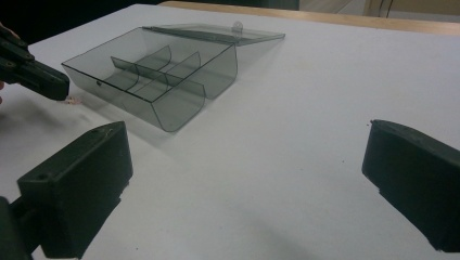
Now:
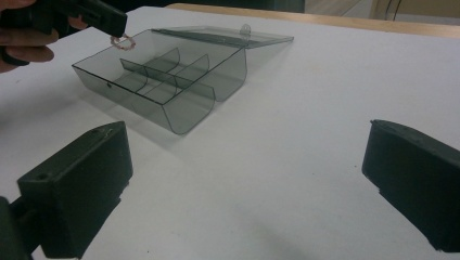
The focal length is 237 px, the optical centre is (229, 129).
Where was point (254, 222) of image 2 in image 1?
[243, 218]
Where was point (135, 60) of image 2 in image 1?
[125, 58]
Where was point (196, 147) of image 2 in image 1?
[187, 145]
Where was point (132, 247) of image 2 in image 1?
[121, 245]
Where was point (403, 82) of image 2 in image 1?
[391, 78]
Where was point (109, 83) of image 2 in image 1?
[98, 82]
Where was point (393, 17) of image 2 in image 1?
[386, 14]
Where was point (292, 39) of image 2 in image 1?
[283, 36]
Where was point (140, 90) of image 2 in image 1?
[131, 88]
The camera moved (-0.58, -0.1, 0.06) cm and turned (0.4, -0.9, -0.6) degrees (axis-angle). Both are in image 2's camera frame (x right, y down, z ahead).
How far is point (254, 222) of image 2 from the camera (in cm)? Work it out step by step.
In image 1: (243, 218)
Lens distortion: small
With the camera's turn undone = (243, 218) rotated by (-0.4, 0.9, 0.6) degrees = (246, 220)
Disparity in x = 246 - 254 = -8 px, too small to triangulate
Depth ~ 15.7 cm
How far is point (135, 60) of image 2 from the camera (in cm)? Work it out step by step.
In image 1: (125, 58)
Lens distortion: small
With the camera's turn undone = (125, 58) rotated by (-0.4, 0.9, 0.6) degrees = (130, 59)
Disparity in x = 130 - 135 = -5 px, too small to triangulate
Depth ~ 35.4 cm
